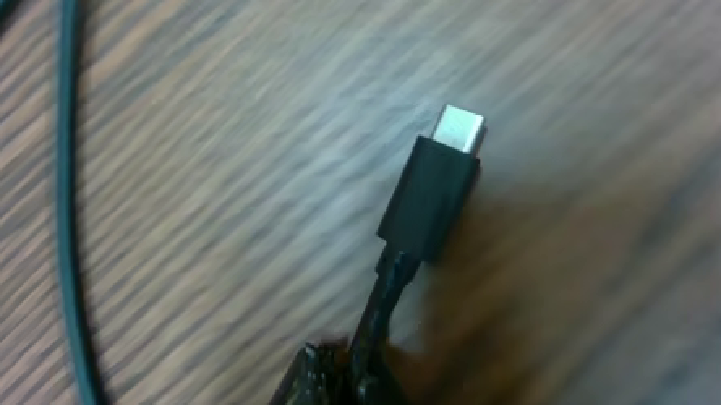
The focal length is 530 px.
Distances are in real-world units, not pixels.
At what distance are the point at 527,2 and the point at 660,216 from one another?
4.5 centimetres

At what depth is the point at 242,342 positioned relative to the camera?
0.106 m

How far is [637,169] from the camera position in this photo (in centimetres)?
9.2

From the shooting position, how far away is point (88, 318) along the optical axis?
0.113 metres

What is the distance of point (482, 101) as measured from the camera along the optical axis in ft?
0.320

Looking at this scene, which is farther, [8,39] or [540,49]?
[8,39]

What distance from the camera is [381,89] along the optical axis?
102mm

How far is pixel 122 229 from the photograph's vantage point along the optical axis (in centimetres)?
11.2

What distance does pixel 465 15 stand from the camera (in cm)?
9.9

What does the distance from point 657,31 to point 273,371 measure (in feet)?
0.311

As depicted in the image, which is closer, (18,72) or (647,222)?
(647,222)

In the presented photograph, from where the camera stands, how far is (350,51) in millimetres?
103

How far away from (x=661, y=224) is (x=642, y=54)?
0.030 meters

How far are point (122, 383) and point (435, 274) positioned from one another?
0.070 meters

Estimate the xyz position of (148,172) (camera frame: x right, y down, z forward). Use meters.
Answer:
(-0.045, -0.006, 0.112)

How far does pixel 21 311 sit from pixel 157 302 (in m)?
0.034

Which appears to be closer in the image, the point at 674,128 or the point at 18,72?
the point at 674,128

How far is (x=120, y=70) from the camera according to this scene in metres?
0.114

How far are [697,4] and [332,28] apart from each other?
0.216 feet

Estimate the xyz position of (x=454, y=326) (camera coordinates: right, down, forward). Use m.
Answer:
(0.017, 0.023, 0.097)

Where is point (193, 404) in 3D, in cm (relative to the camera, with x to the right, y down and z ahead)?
(-3.4, 4.1, 10.7)
